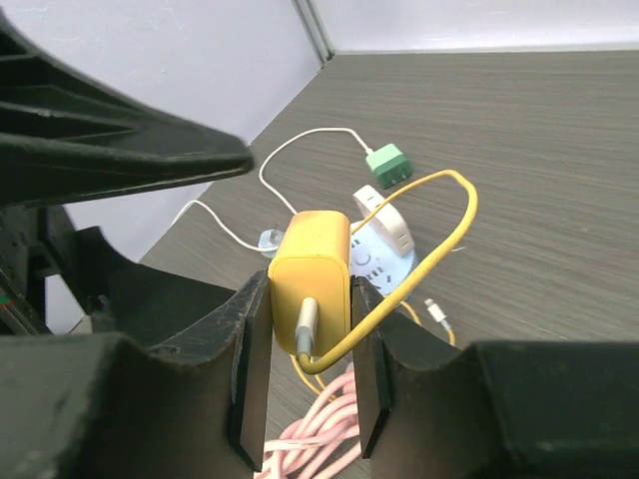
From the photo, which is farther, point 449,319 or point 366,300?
point 449,319

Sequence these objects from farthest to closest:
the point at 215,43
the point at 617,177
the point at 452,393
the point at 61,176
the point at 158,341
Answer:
the point at 215,43 > the point at 617,177 > the point at 158,341 > the point at 61,176 > the point at 452,393

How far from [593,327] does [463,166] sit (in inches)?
8.61

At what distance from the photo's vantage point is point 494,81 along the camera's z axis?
51.3 cm

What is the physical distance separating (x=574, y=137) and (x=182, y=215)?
55.4cm

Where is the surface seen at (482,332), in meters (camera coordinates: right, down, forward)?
(0.134, 0.078, 0.322)

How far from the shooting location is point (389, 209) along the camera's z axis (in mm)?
333

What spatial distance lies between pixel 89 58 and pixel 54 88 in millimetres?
506

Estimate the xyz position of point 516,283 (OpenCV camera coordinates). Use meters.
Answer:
(0.169, 0.039, 0.336)

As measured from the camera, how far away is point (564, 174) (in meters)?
0.382

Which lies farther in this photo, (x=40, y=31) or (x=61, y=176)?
(x=40, y=31)

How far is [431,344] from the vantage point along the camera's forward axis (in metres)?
0.083

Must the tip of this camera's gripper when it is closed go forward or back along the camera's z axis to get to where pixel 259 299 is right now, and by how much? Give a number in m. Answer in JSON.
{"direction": "back", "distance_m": 0.035}

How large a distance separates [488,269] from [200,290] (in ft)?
0.866

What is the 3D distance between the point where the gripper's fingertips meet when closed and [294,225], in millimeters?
25

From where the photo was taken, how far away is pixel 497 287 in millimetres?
340

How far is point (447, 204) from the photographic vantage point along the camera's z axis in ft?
1.381

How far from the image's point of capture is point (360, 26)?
71.1cm

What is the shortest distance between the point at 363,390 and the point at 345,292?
3.1 centimetres

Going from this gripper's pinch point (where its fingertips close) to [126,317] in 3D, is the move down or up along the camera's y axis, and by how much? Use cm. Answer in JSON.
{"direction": "down", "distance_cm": 2.0}

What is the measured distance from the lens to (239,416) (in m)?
0.081

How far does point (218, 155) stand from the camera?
122 millimetres

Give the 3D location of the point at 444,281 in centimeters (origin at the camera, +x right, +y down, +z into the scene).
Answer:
(11.6, 4.0, 36.5)

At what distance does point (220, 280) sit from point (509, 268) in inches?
13.08

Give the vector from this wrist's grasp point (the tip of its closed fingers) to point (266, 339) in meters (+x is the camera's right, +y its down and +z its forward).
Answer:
(-0.014, 0.013, -0.030)

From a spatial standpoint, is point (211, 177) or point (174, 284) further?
point (174, 284)

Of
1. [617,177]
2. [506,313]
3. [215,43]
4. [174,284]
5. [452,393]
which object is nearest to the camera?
[452,393]
